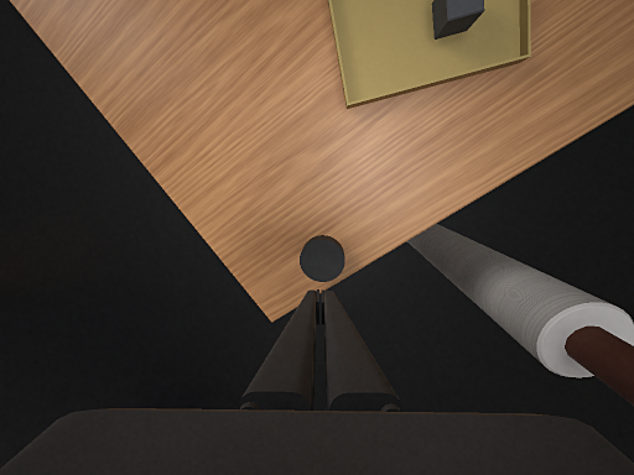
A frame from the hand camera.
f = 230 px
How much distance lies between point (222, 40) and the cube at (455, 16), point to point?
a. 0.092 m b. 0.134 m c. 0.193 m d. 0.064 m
c
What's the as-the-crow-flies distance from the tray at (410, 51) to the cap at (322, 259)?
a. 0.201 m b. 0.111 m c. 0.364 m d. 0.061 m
a
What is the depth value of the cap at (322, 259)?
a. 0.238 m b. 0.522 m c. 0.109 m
a
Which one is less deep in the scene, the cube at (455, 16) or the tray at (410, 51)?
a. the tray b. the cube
b
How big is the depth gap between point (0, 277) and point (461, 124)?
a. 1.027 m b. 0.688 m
a
